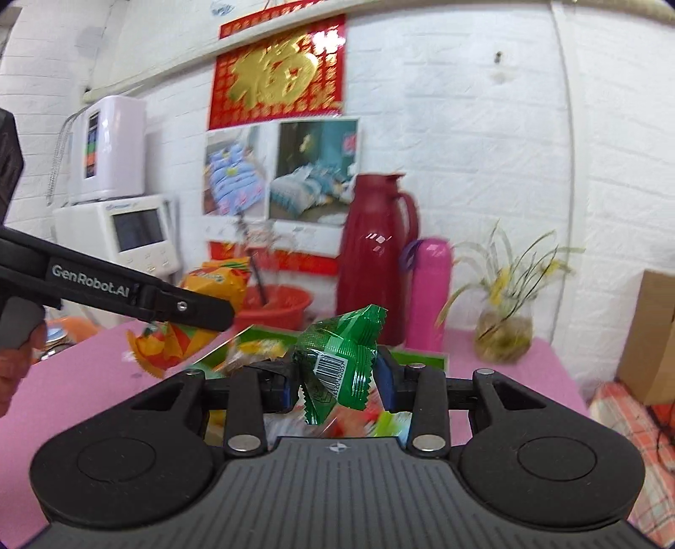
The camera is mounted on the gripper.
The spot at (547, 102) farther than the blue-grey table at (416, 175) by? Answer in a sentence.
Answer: This image doesn't seem to have a blue-grey table in it.
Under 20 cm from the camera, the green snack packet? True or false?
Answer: True.
